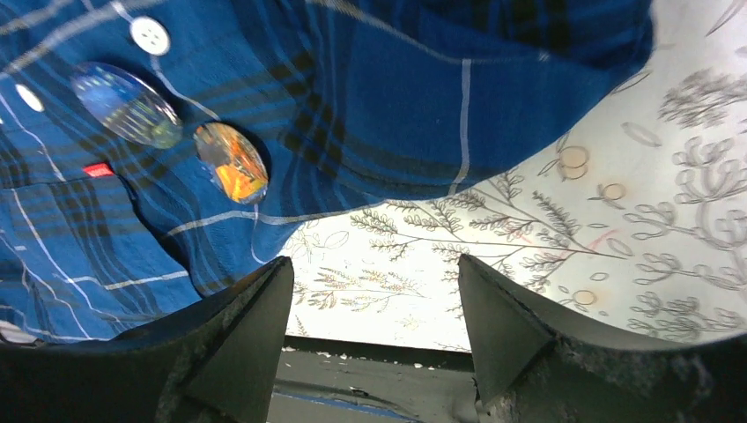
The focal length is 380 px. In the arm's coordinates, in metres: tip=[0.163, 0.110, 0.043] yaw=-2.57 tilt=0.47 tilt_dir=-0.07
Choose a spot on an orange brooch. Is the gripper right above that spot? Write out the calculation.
Orange brooch: pixel (231, 161)
Where the gripper would land: (407, 211)
Error right in the picture: about -0.077 m
Error up in the picture: about 0.023 m
Picture right, in the arm's axes = (cos(yaw), sin(yaw)) = (cos(-2.57), sin(-2.57)) = (-0.841, -0.541)
Picture up, in the arm's axes = (-sin(yaw), cos(yaw)) = (0.541, -0.841)
Move = error right * picture right + error up * picture up = -0.077 * (-0.841, -0.541) + 0.023 * (0.541, -0.841) = (0.077, 0.022) m
Goal = tip + move = (0.163, 0.110) + (0.077, 0.022) = (0.240, 0.132) m
Distance to move = sqrt(0.077^2 + 0.022^2) = 0.080 m
Lined up (within 0.02 m)? 0.080 >= 0.02, so no
